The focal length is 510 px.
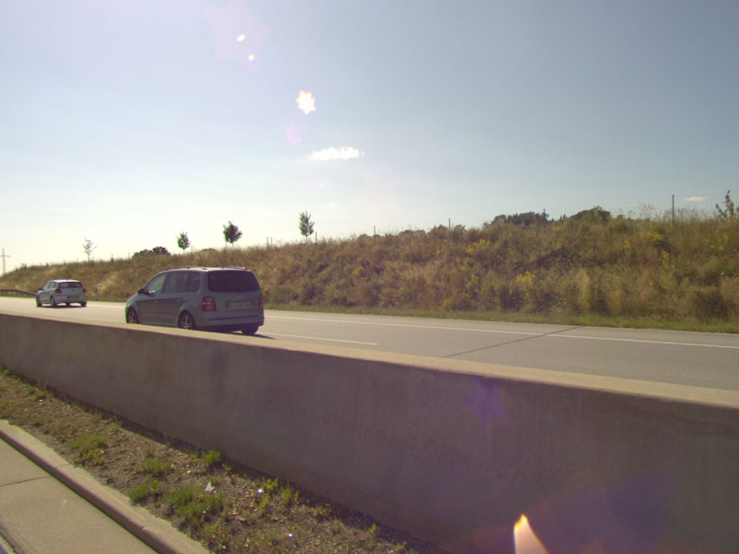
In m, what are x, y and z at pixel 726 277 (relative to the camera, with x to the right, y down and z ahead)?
(11.36, 0.00, 16.13)

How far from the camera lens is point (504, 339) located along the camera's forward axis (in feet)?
35.9

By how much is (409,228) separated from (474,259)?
5610 millimetres

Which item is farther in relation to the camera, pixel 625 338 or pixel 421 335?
pixel 421 335

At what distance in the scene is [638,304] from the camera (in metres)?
16.4

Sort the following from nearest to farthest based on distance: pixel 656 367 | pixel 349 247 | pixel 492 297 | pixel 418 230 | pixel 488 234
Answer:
pixel 656 367 → pixel 492 297 → pixel 488 234 → pixel 418 230 → pixel 349 247

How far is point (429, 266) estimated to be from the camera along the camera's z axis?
81.9ft

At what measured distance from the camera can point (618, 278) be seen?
17863 mm

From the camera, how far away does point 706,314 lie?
15136 mm

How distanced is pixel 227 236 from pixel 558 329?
41.0 meters

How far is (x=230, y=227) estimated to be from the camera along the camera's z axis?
162ft

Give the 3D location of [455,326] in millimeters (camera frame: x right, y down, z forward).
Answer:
(2387, 1335, 14062)

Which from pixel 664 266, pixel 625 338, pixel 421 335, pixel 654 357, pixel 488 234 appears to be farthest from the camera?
pixel 488 234

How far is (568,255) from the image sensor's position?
20.3 meters

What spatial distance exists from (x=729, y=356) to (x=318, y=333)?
6.65 meters

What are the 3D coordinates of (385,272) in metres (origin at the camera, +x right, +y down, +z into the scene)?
(0.85, -0.22, 26.70)

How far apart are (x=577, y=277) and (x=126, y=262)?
155ft

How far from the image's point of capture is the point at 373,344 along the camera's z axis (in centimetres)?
1011

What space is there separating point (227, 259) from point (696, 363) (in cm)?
3607

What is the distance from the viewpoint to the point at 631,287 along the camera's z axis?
17.2 m

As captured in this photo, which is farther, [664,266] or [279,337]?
[664,266]

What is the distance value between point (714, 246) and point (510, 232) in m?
8.38
